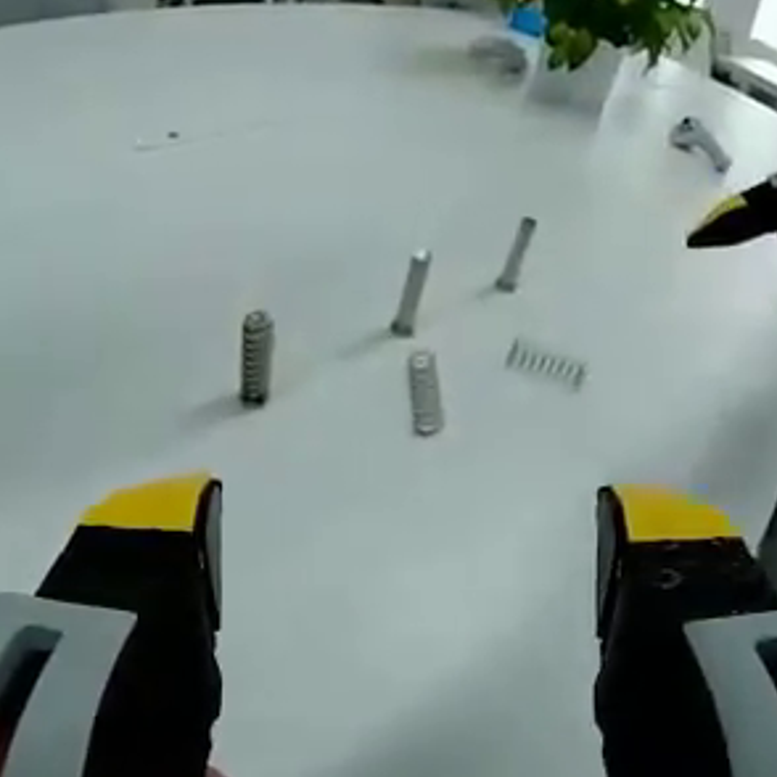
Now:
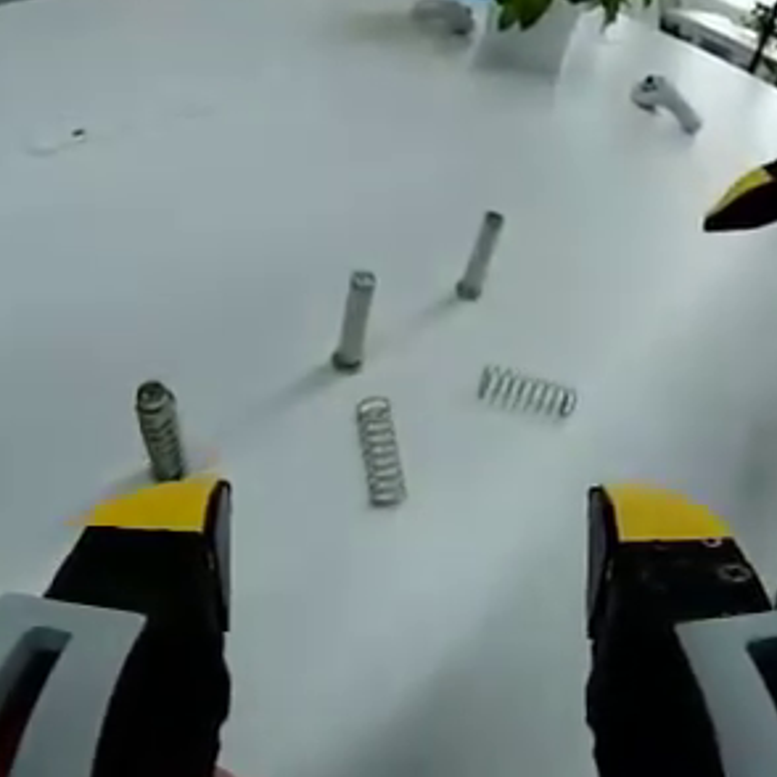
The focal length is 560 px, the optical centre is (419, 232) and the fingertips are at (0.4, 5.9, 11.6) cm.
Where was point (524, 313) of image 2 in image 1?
[552, 305]
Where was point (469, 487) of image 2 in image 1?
[495, 429]
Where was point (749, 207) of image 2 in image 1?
[725, 227]
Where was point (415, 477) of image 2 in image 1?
[452, 413]
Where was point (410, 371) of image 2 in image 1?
[454, 339]
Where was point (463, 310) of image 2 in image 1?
[500, 299]
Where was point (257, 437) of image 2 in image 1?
[326, 376]
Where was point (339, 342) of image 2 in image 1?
[397, 311]
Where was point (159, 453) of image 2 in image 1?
[252, 374]
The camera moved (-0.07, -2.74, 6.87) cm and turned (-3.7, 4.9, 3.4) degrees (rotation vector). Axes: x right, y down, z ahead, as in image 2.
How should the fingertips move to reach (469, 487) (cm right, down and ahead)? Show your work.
Match in image 1: (495, 429)
Lens distortion: too large to triangulate
Estimated depth ≈ 23.4 cm
Right of the camera ≈ 2.2 cm
Down from the camera ≈ 11.6 cm
Offset = (right, down, depth) - fingertips = (2.2, 11.6, 23.4) - (0.4, 5.9, 11.6) = (1.8, 5.7, 11.8) cm
Between the fingers? no
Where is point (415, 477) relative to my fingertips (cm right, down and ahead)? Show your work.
Match in image 1: (452, 413)
Lens distortion: too large to triangulate
Estimated depth ≈ 23.4 cm
Right of the camera ≈ -0.2 cm
Down from the camera ≈ 11.0 cm
Offset = (right, down, depth) - fingertips = (-0.2, 11.0, 23.4) - (0.4, 5.9, 11.6) = (-0.6, 5.1, 11.8) cm
Between the fingers? no
